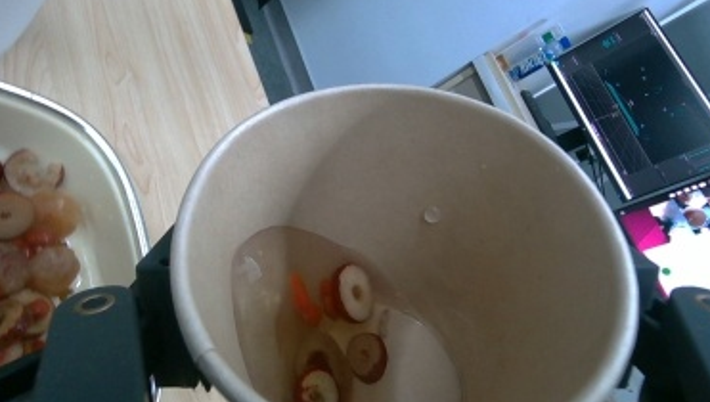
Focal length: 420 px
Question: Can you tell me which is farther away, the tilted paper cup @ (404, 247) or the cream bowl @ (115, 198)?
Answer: The cream bowl.

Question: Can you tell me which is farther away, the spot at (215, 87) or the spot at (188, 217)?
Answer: The spot at (215, 87).

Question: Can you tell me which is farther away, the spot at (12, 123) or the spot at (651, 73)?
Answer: The spot at (651, 73).

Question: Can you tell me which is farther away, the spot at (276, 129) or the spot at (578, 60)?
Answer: The spot at (578, 60).

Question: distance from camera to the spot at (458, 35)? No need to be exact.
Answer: 140 cm.

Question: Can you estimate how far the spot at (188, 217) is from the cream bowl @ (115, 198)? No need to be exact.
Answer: 11 cm.

